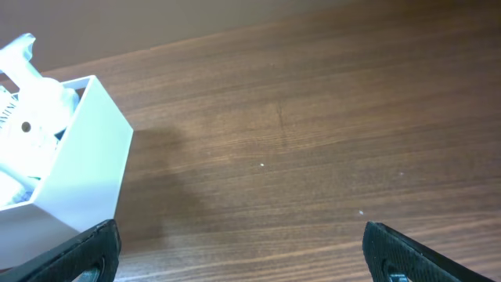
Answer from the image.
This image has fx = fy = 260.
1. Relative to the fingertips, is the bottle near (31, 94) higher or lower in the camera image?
higher
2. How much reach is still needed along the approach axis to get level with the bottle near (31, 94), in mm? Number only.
182
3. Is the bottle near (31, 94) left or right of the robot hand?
left
